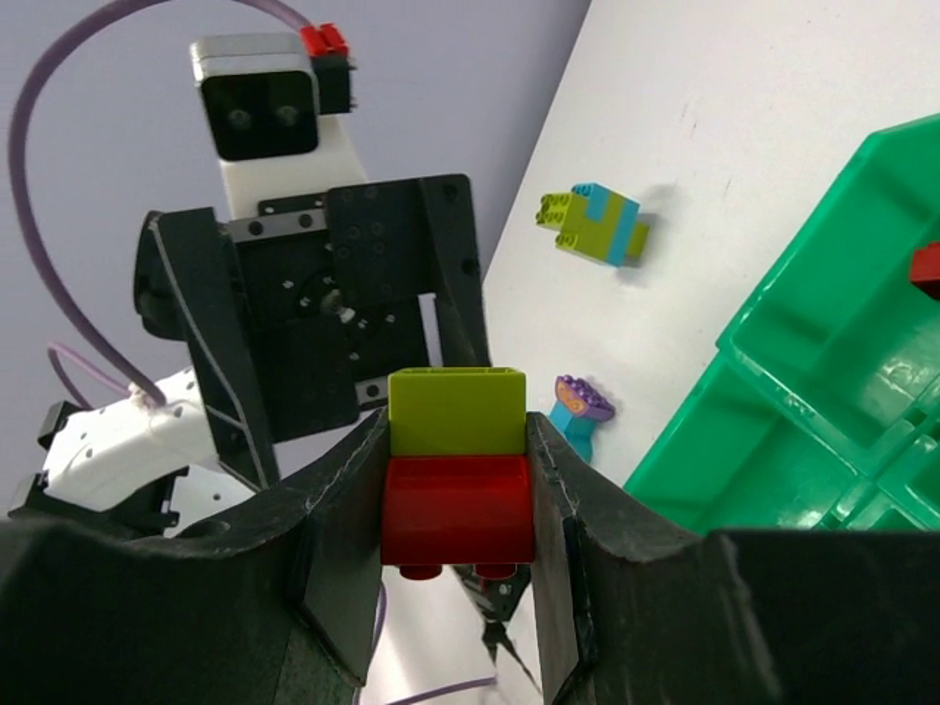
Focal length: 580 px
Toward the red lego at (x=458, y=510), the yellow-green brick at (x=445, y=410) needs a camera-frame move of 0.4 cm right, 1.9 cm down and 1.3 cm back.
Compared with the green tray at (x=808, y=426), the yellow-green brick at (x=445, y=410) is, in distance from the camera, closer.
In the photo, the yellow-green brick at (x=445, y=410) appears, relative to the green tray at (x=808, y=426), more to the left.
